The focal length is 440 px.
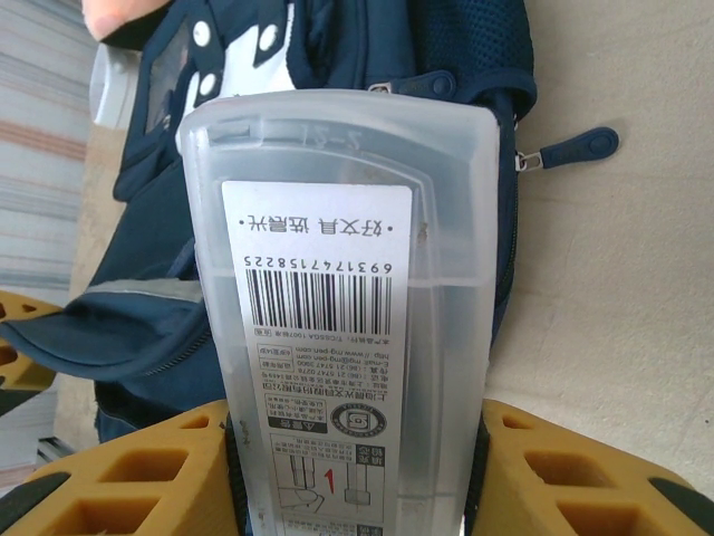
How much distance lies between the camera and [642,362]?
6.80 inches

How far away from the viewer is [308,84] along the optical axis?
0.661ft

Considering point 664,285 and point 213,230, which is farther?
point 664,285

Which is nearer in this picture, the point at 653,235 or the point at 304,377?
the point at 304,377

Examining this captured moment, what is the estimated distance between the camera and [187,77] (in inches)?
11.57

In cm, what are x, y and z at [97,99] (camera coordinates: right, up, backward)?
(-33.5, 21.6, -56.9)

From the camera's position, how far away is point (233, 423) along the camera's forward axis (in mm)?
81

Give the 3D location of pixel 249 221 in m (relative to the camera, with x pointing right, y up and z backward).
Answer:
(-0.015, 0.006, -0.063)

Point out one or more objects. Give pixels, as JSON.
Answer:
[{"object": "clear plastic case", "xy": [345, 225]}]

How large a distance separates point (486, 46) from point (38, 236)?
2.490 feet

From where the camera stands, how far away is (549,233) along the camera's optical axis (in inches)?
7.99

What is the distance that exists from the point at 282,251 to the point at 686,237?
0.174 metres

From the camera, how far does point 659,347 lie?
0.169m

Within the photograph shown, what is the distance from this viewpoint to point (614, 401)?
0.582ft

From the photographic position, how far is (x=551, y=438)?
0.074 metres

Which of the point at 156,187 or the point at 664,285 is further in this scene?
the point at 156,187

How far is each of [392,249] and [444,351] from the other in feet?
0.060

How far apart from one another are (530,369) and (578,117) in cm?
11.7
